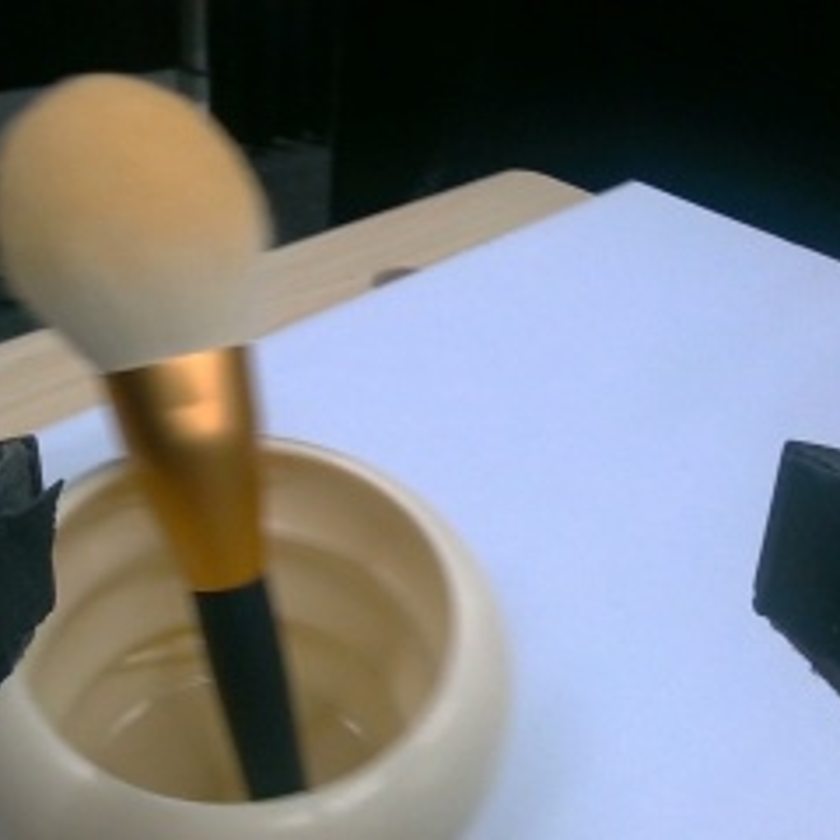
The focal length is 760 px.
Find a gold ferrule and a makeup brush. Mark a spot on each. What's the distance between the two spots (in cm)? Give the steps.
Gold ferrule: at (183, 397), depth ≈ 14.2 cm
Makeup brush: at (127, 215), depth ≈ 13.1 cm
Gap in the image plane ≈ 3.2 cm
Depth gap = 14.2 - 13.1 = 1.1 cm
Total distance = √(gap in the image plane² + depth gap²) = √(3.2² + 1.1²) = 3.4 cm
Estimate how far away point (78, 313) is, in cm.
13.6
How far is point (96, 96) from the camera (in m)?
0.137
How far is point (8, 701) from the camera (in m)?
0.124
